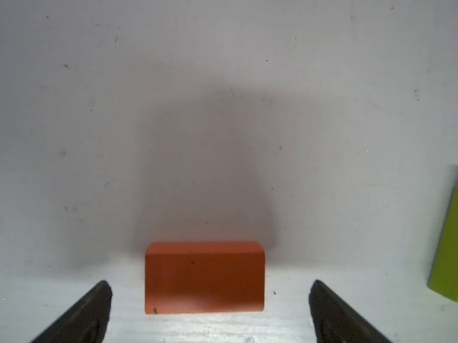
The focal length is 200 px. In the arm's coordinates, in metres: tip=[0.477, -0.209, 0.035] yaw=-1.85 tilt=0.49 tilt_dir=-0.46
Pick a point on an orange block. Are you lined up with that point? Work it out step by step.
Orange block: at (204, 277)
Where the gripper would land: (207, 284)
Error right in the picture ~ -0.002 m
Error up in the picture ~ 0.003 m
Picture right, in the arm's axes = (cos(yaw), sin(yaw)) = (cos(-1.85), sin(-1.85)) = (-0.276, -0.961)
Picture up, in the arm's axes = (-sin(yaw), cos(yaw)) = (0.961, -0.276)
Move = error right * picture right + error up * picture up = -0.002 * (-0.276, -0.961) + 0.003 * (0.961, -0.276) = (0.003, 0.001) m
Goal = tip + move = (0.477, -0.209) + (0.003, 0.001) = (0.480, -0.208) m
Distance to move = sqrt(0.003**2 + 0.001**2) = 0.003 m
Lined up (within 0.02 m)? 0.003 < 0.02, so yes
